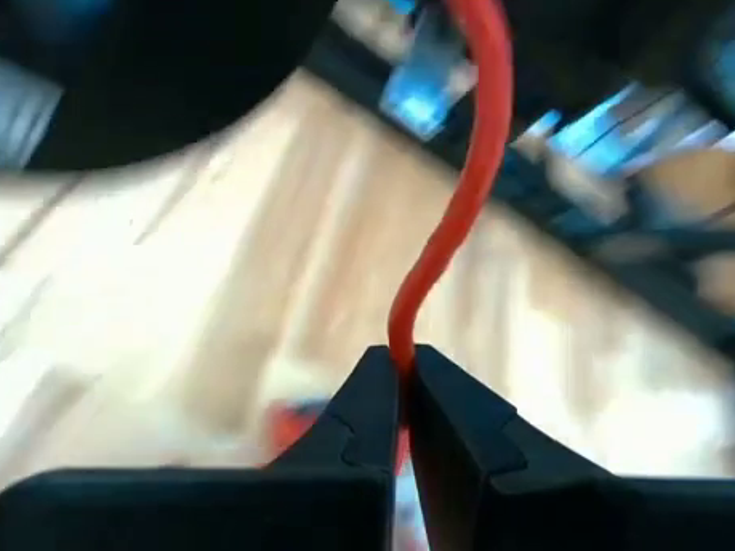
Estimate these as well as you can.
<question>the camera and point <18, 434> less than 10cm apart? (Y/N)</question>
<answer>N</answer>
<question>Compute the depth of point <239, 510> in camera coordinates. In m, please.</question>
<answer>The depth is 0.034m.</answer>
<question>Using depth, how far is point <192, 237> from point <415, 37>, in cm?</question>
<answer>It's about 31.0cm.</answer>
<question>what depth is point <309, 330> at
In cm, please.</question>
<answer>Somewhere near 28.6cm.</answer>
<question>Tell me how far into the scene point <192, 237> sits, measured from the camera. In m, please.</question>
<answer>I'd say 0.274m.</answer>
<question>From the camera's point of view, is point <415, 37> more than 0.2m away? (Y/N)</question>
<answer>Y</answer>
